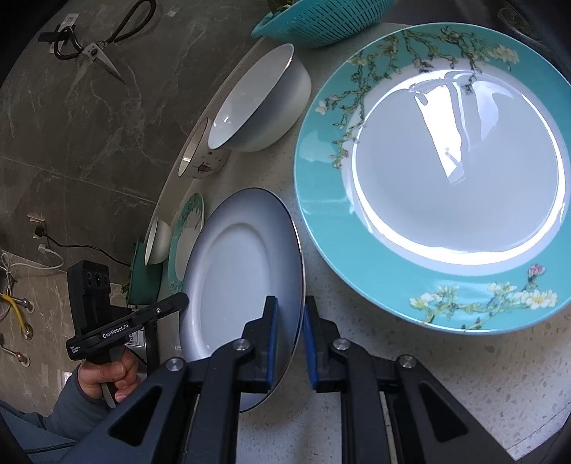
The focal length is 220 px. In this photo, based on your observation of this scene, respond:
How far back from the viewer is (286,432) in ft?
0.445

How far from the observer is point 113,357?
172 mm

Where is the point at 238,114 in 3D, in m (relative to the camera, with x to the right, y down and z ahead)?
(-0.066, -0.189, 0.260)

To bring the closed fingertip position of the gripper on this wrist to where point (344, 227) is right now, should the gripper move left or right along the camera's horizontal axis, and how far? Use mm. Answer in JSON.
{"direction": "right", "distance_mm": 32}

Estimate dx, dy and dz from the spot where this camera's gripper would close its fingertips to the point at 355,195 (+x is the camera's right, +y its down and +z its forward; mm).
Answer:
(43, -71, 3)

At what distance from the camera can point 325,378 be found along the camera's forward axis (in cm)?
6.7

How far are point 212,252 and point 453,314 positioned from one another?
226 mm

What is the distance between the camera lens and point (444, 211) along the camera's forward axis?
94 millimetres

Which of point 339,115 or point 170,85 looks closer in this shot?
point 339,115

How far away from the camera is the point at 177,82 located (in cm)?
30.1

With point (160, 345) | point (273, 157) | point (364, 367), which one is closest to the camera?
point (364, 367)

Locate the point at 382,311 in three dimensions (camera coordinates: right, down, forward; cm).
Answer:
(5.5, 3.6, 11.3)

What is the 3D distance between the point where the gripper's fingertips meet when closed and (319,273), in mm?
40

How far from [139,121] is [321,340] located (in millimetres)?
513

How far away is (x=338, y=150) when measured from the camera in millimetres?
143

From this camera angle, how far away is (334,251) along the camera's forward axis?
110 mm

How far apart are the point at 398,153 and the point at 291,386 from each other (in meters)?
0.183

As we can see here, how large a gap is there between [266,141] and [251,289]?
150 millimetres

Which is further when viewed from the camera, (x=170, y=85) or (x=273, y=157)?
(x=170, y=85)

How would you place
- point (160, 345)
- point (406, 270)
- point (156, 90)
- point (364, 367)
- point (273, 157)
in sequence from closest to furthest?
point (364, 367) → point (406, 270) → point (273, 157) → point (156, 90) → point (160, 345)

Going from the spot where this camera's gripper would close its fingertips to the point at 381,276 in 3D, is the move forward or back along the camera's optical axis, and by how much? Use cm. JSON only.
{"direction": "back", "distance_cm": 3.5}

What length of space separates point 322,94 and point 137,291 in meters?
0.590

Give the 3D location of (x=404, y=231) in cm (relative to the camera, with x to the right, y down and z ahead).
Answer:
(6.5, -1.0, 10.7)

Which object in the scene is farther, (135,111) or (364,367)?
(135,111)

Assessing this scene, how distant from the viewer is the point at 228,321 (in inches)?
7.35

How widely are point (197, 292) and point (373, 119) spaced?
9.69 inches

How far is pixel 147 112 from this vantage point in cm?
32.5
